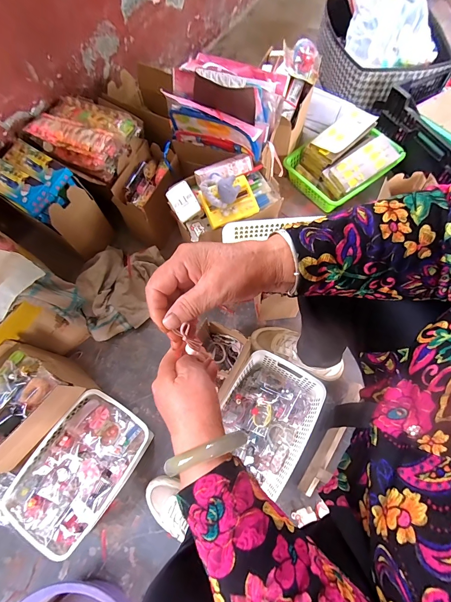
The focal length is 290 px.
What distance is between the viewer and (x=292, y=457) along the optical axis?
621 mm

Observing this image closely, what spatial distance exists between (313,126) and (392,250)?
40.95 inches

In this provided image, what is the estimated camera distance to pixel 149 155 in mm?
886

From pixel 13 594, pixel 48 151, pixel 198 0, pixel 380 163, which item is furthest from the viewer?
pixel 198 0

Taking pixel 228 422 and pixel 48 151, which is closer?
pixel 228 422

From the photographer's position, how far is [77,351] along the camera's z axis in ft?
2.614

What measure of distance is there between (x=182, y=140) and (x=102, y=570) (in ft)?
3.368

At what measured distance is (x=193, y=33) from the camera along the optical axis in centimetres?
127.8

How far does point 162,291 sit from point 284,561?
0.744 ft

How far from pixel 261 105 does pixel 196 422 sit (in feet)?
2.455

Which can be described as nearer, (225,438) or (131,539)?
(225,438)

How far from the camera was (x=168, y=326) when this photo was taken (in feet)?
0.834

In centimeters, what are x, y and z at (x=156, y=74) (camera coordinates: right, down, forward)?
(-20.7, -66.9, 95.6)

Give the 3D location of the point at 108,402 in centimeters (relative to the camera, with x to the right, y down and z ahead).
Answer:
(-26.9, 23.7, 65.2)

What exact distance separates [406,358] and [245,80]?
27.86 inches

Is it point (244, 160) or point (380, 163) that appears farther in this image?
point (380, 163)

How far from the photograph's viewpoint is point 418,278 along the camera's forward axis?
0.950 ft

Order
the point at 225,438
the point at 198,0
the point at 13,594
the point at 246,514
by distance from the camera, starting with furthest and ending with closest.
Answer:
the point at 198,0
the point at 13,594
the point at 225,438
the point at 246,514

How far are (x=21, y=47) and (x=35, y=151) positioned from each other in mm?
247

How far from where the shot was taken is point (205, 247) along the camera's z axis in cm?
25.3

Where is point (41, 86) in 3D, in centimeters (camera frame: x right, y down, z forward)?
(-49.4, -56.7, 85.8)

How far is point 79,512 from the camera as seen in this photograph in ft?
1.816

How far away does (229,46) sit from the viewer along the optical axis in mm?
1400
